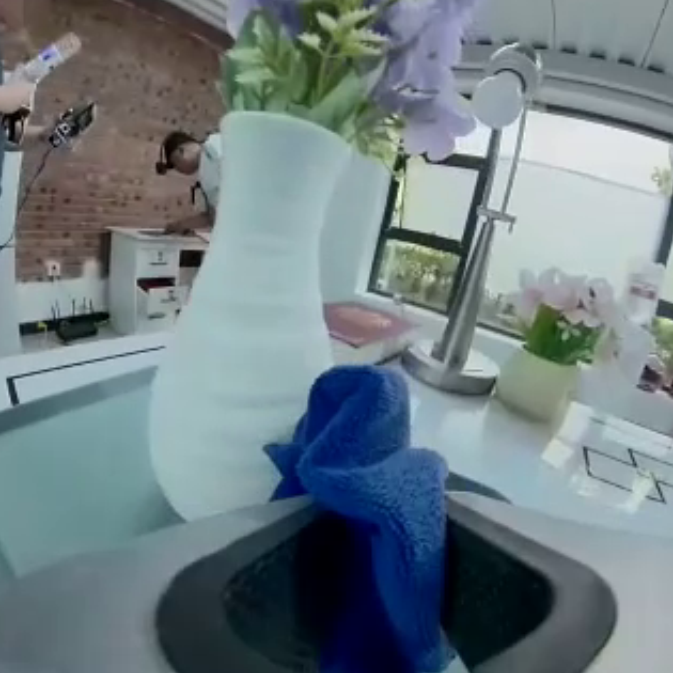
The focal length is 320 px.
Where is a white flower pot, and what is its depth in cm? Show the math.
Position in the image: (248, 349)
Endpoints: (189, 305), (328, 341)
Size in pixels = √((328 − 189)² + (341 − 305)²) = 144 px
True size ≈ 6.4 cm
Depth = focal length × true size ÷ size in pixels = 320 × 6.4 ÷ 144 = 14.2 cm
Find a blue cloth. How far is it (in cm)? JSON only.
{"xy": [349, 456], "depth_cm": 8.4}
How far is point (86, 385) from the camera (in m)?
0.22
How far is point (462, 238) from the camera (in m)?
2.96
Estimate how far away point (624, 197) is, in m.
2.30
